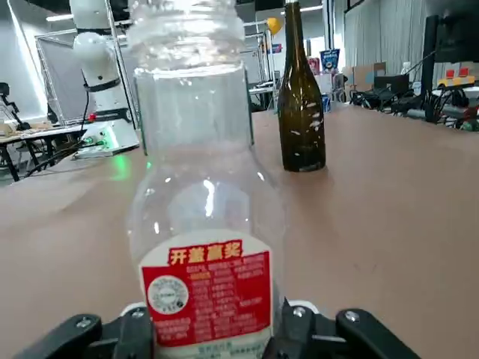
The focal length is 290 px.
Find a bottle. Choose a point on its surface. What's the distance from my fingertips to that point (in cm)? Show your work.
Where the fingertips would meet: pixel (224, 282), depth ≈ 15.6 cm
Bottle: pixel (300, 100), depth ≈ 52.2 cm
Ahead = object depth - fingertip depth = 52.2 - 15.6 = 36.6 cm
Right of the fingertips ≈ 11.7 cm
Down from the fingertips ≈ -20.0 cm
Total distance = sqrt(ahead^2 + right^2 + down^2) = sqrt(36.6^2 + 11.7^2 + (-20.0)^2) = 43.3 cm
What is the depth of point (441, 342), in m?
0.187
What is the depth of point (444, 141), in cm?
61.4
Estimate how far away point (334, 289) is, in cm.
24.7
